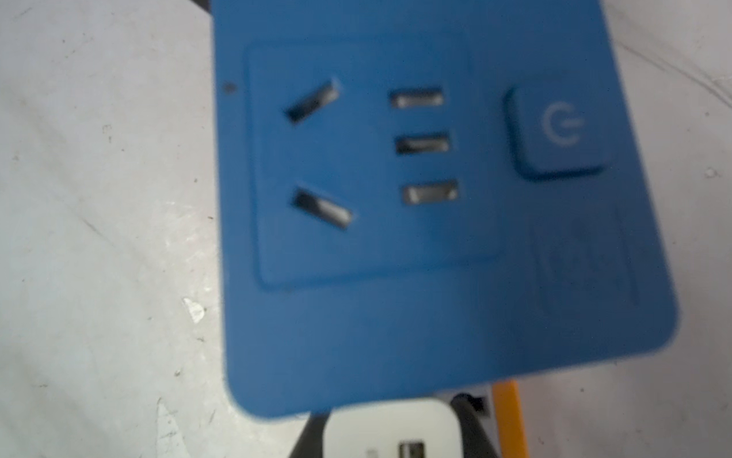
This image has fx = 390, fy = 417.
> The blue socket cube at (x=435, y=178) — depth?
0.059 m.
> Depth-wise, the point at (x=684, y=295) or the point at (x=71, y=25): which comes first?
The point at (x=684, y=295).
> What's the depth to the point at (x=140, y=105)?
0.153 m.
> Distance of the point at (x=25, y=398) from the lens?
0.145 m.
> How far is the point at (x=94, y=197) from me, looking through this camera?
0.150 m.
